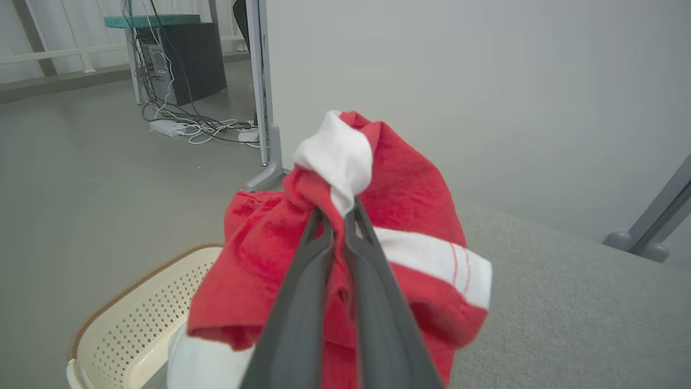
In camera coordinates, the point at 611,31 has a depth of 416 millimetres.
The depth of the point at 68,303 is 570 millimetres.
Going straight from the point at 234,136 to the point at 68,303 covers 920 millimetres.
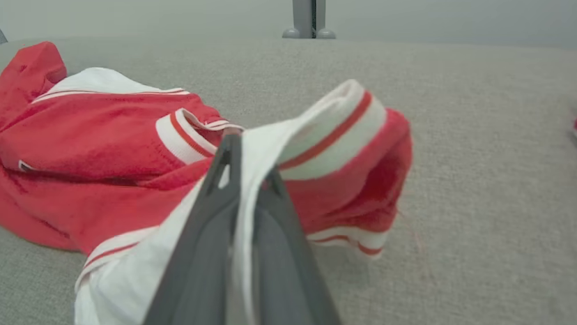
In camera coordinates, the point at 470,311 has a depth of 167 millimetres.
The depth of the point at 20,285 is 184 millimetres.
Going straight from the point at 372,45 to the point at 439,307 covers 277 millimetres.
